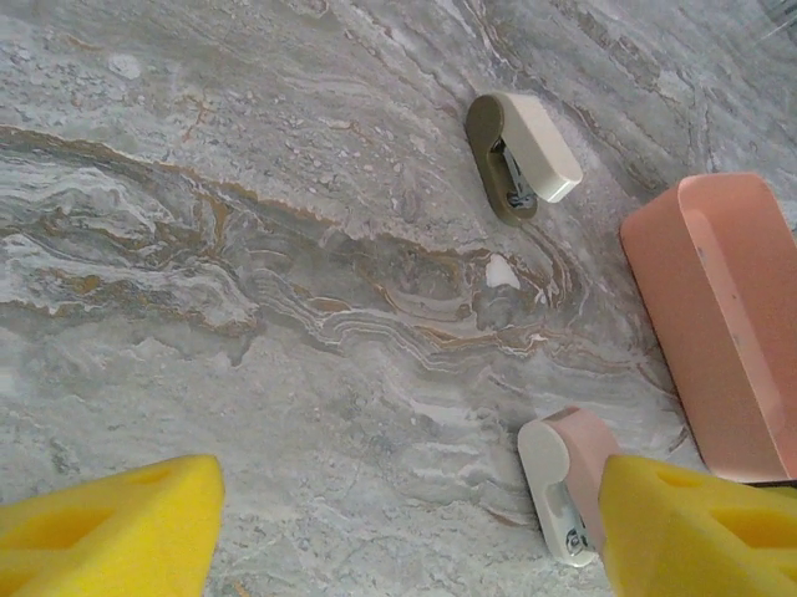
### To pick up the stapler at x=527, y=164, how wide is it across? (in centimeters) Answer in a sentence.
The stapler at x=527, y=164 is approximately 4.2cm in width.

